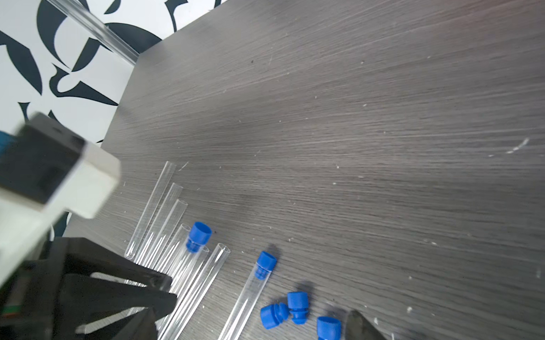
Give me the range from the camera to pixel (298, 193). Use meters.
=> Around 0.23m
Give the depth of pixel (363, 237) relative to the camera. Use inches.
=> Around 7in
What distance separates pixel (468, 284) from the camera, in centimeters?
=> Around 14cm
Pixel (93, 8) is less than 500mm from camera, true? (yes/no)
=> No
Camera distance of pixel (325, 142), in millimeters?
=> Around 233mm
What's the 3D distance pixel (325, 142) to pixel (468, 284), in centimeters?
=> Around 14cm
